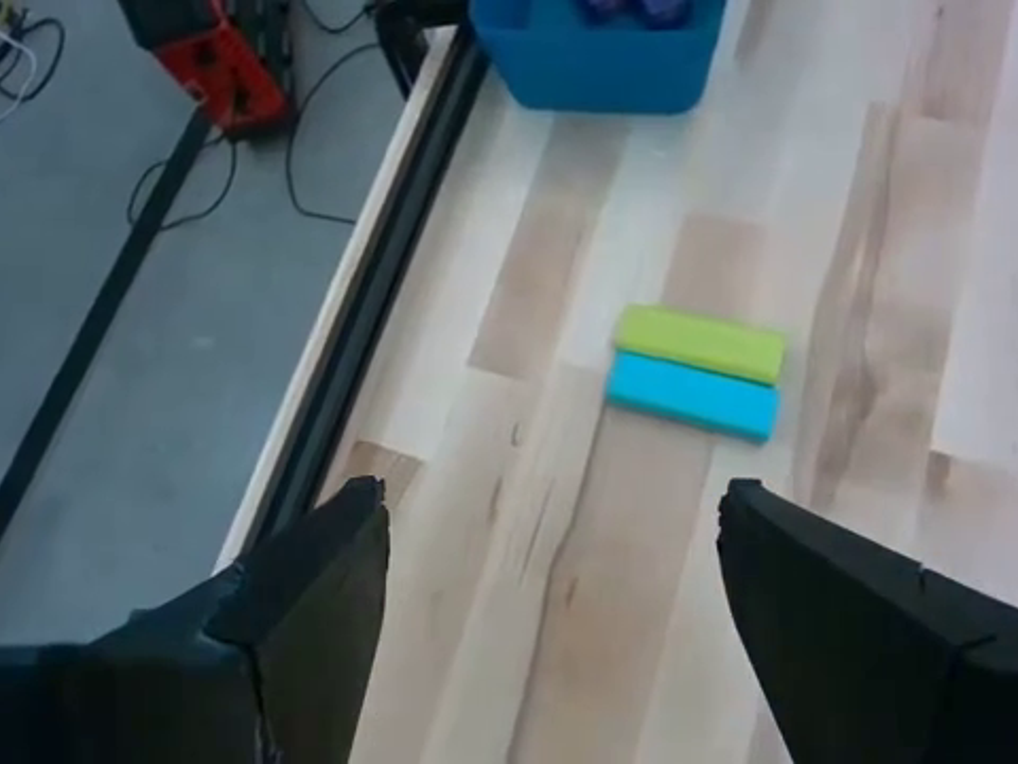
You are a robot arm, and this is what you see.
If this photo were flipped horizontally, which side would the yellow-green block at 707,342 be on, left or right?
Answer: left
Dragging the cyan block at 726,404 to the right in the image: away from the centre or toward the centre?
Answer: away from the centre
